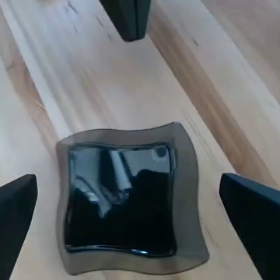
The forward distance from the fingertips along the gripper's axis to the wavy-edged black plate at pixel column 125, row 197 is 0.03 meters.
